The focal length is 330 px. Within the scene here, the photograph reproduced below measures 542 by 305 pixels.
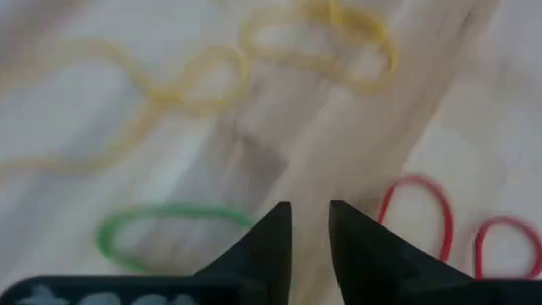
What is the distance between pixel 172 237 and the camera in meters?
0.140

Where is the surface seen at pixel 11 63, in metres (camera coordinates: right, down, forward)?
(-0.124, -0.042, 0.161)

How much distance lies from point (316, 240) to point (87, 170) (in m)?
0.106

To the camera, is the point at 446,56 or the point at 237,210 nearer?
the point at 237,210

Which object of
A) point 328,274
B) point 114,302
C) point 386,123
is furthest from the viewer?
point 386,123

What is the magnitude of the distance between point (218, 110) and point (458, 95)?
0.121 m

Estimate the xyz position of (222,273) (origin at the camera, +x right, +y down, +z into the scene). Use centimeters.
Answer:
(-0.9, 2.3, 6.1)

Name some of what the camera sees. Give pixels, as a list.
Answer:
- thin green rubber band (169, 231)

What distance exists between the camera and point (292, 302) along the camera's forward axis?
133mm

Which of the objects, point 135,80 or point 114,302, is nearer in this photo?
point 114,302

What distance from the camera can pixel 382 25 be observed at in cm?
17.2

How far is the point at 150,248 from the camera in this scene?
0.453 feet

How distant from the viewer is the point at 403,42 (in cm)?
17.0

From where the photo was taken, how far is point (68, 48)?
164mm

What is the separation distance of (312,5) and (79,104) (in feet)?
0.415

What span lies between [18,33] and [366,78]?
17.4cm

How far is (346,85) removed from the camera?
0.162 meters

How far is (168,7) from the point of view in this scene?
0.564ft
